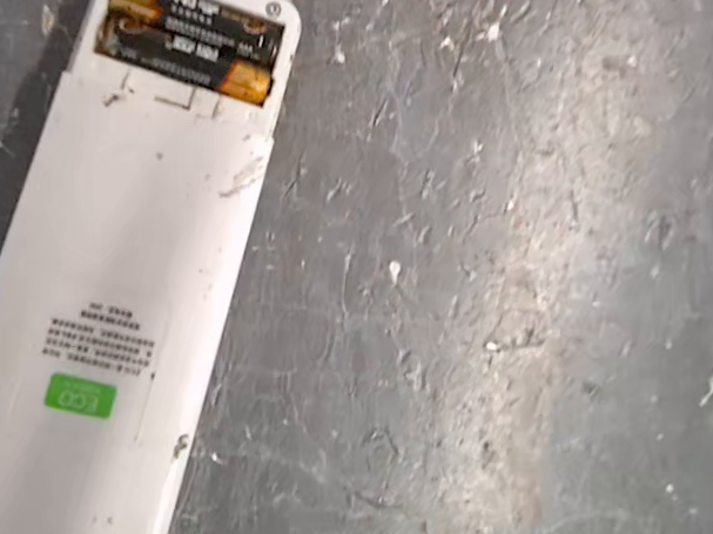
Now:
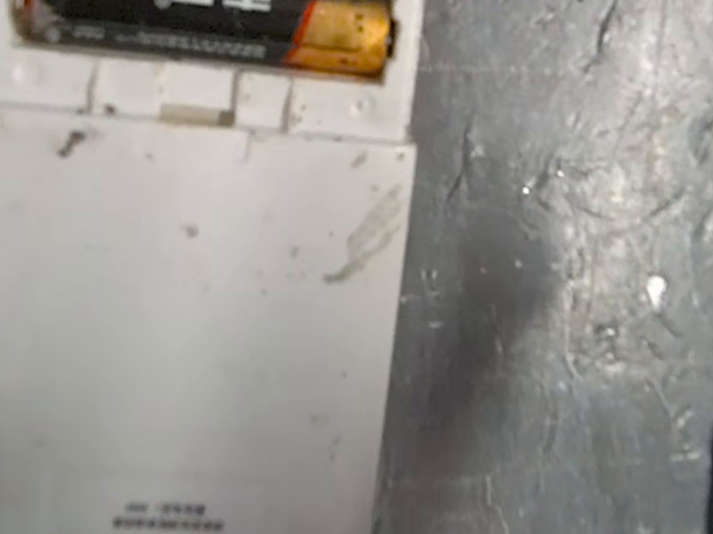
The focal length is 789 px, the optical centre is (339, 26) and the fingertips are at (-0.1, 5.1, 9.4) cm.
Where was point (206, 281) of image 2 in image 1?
[160, 183]
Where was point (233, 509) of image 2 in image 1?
[147, 318]
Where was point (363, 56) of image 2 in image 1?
[255, 93]
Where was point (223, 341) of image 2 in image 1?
[162, 217]
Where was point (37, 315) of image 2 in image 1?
[72, 183]
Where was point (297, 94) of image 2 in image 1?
[222, 103]
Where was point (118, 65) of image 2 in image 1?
[139, 72]
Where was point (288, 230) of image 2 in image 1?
[206, 165]
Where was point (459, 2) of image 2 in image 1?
[304, 88]
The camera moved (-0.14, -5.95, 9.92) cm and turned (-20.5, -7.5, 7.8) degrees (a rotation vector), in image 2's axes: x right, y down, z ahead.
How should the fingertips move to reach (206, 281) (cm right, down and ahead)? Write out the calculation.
Same point in image 1: (160, 183)
Lens distortion: small
With the camera's turn undone = (160, 183) rotated by (20.5, 7.5, -7.8) degrees = (271, -87)
Shift in y = -87 - 281 = -368 px
Pixels from centre = -87 - 26 = -113 px
Depth = (focal length * move down - pixels from centre * move ahead) / shift = (789 * (-5.95) - (-113) * 9.92) / (-368) = (-4694.55 - (-1120.96)) / (-368) = -3573.59 / (-368) = 9.7 cm
Right of the camera: about -1.6 cm
Down from the camera: about 2.9 cm
From the fingertips = (right, down, depth) - fingertips = (-1.6, 2.9, 9.7) - (-0.1, 5.1, 9.4) = (-1.5, -2.2, 0.3) cm
Would the fingertips close on that exact spot? maybe
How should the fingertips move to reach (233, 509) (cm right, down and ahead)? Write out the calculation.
Same point in image 1: (147, 318)
Lens distortion: small
With the camera's turn undone = (147, 318) rotated by (20.5, 7.5, -7.8) degrees = (282, 35)
Shift in y = 35 - 509 = -474 px
Pixels from centre = 35 - 26 = 9 px
Depth = (focal length * move down - pixels from centre * move ahead) / shift = (789 * (-5.95) - 9 * 9.92) / (-474) = (-4694.55 - 89.28) / (-474) = -4783.83 / (-474) = 10.1 cm
Right of the camera: about -1.4 cm
Down from the camera: about 5.8 cm
From the fingertips = (right, down, depth) - fingertips = (-1.4, 5.8, 10.1) - (-0.1, 5.1, 9.4) = (-1.3, 0.7, 0.7) cm
Would the fingertips close on that exact spot? yes
